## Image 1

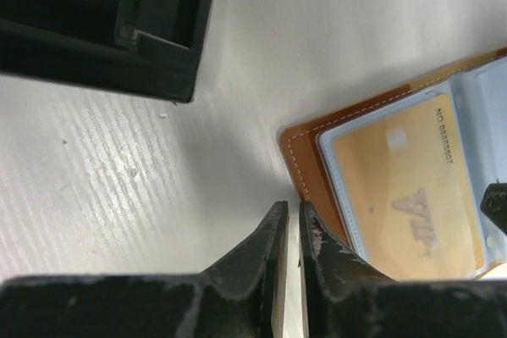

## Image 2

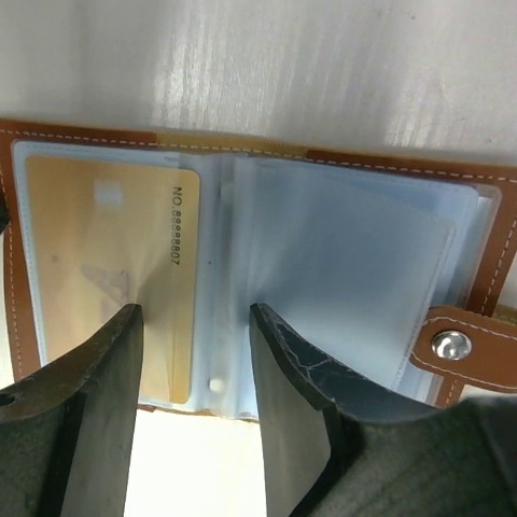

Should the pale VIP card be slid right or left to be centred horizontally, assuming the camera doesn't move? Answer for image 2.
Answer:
right
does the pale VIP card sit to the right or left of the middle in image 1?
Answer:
right
